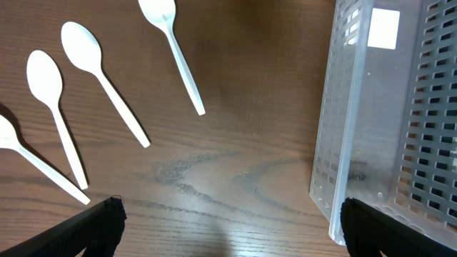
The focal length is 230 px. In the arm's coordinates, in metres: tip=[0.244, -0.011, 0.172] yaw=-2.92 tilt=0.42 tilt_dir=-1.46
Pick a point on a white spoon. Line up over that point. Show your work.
White spoon: at (10, 143)
Where the gripper would land: (221, 150)
Gap right in the picture ≈ -0.243 m
Gap up in the picture ≈ 0.007 m
Picture right, in the arm's axes = (cos(yaw), sin(yaw)) = (cos(-2.92), sin(-2.92)) = (-0.976, -0.220)
Picture up, in the arm's axes = (-sin(yaw), cos(yaw)) = (0.220, -0.976)
Move = gap right × picture right + gap up × picture up = -0.243 × (-0.976, -0.220) + 0.007 × (0.220, -0.976) = (0.239, 0.047) m
New position = tip + move = (0.244, -0.011) + (0.239, 0.047) = (0.483, 0.036) m
Distance to move = √(0.239² + 0.047²) = 0.244 m
Lined up before the move (within 0.02 m)? 0.244 ≥ 0.02, so no
